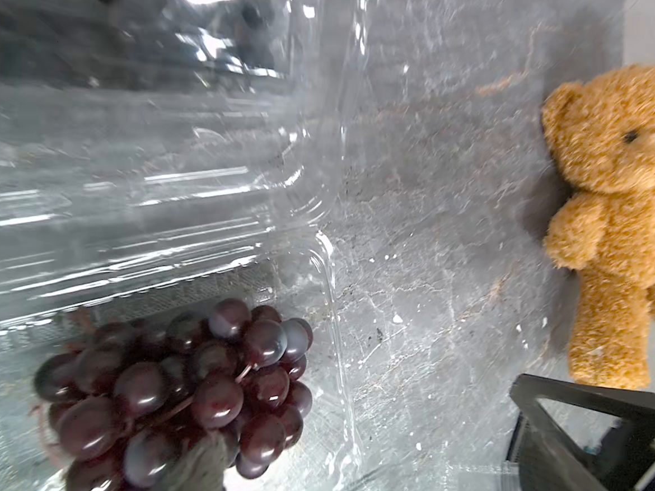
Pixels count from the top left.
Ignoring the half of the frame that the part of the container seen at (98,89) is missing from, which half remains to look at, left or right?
Left
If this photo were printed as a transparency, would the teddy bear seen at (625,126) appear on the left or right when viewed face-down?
Left
